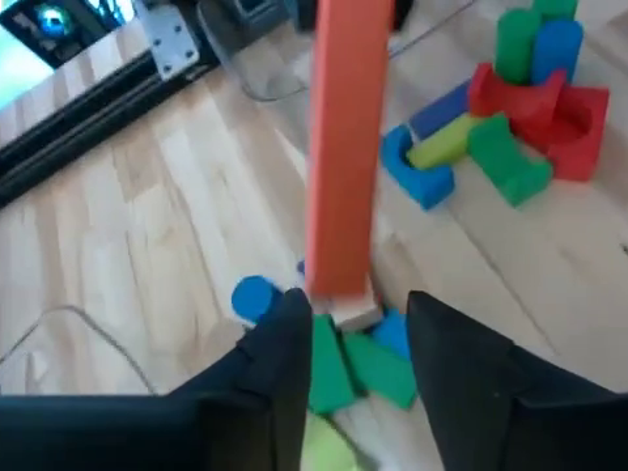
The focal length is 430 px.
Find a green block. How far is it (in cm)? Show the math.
Pixel: (520, 177)
Edges: (481, 124), (537, 193)
Apparent size = √((537 - 481)² + (193 - 124)²) = 89 px
Real size ≈ 6.5 cm
Distance = focal length · real size / apparent size = 430 · 6.5 / 89 = 31.4 cm
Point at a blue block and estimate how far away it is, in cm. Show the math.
Pixel: (558, 43)
Edges: (534, 50), (578, 54)
Apparent size = √((578 - 534)² + (54 - 50)²) = 44 px
Real size ≈ 2.9 cm
Distance = focal length · real size / apparent size = 430 · 2.9 / 44 = 28.3 cm
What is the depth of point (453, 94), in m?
0.354
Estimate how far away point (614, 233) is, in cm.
28.4
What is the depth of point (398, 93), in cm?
38.7
